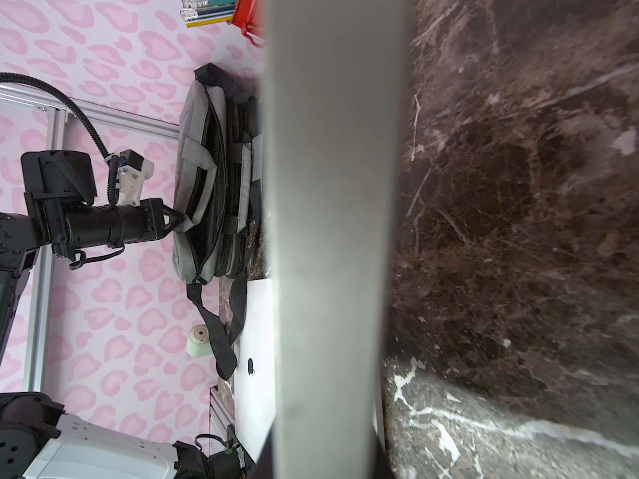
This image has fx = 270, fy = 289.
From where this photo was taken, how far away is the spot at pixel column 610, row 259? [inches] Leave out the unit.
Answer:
5.5
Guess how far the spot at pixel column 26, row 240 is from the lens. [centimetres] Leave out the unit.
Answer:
33.0
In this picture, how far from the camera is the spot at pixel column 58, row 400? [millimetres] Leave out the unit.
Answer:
636
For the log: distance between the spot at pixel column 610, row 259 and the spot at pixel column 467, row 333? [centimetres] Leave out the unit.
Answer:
9.0
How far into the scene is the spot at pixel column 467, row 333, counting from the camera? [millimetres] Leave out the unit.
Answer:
197
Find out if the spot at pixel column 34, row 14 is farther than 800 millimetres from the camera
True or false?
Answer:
False.
